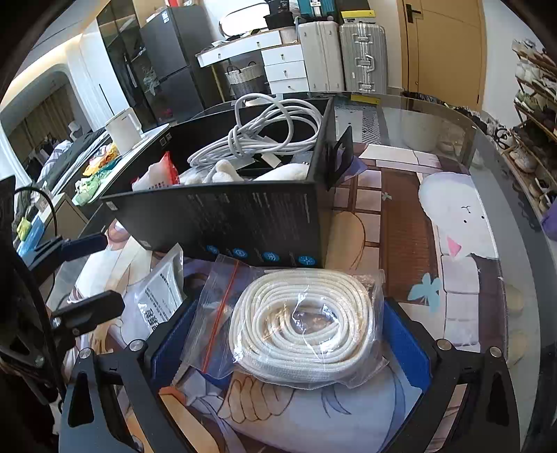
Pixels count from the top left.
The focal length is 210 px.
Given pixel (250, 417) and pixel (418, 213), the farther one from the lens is pixel (418, 213).
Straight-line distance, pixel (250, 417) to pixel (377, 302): 10 cm.
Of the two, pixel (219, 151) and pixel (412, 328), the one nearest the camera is pixel (412, 328).
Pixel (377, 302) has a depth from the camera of 10 cm.
